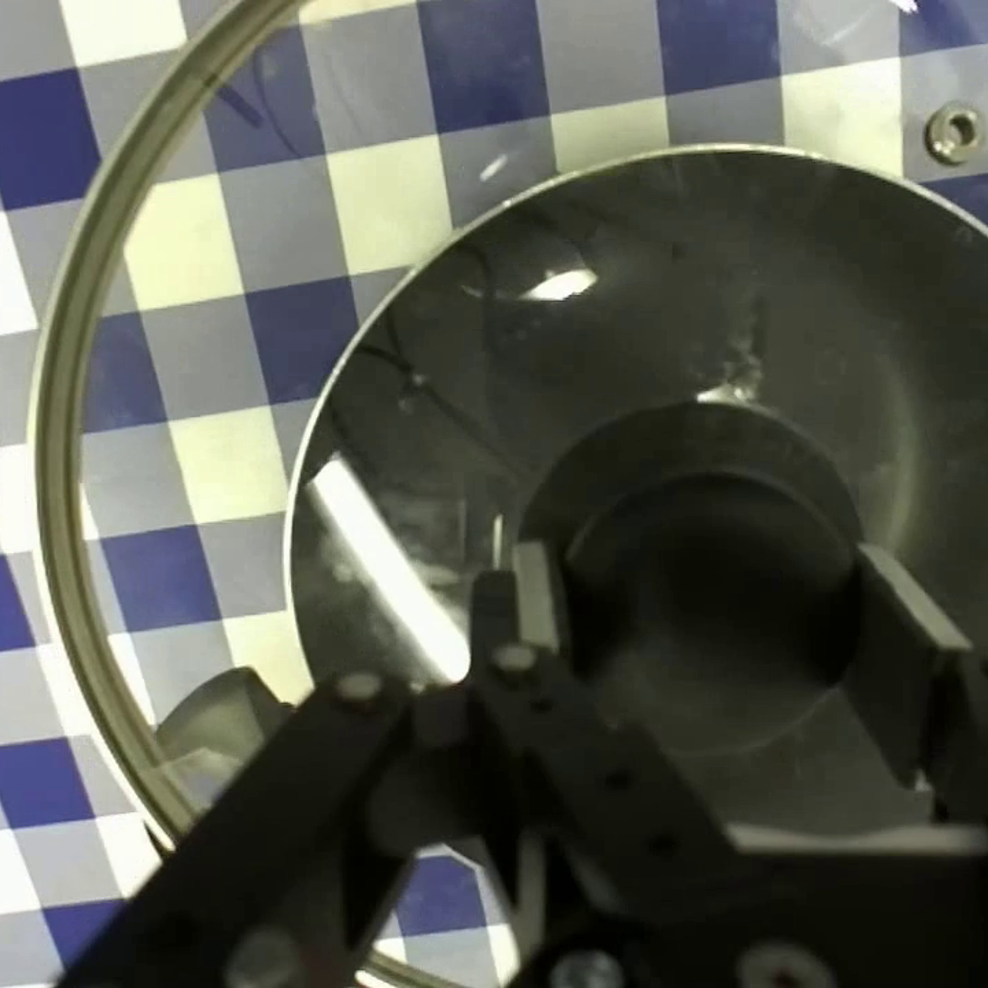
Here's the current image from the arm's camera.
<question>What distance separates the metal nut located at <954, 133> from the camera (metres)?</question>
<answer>I'd estimate 0.353 m.</answer>
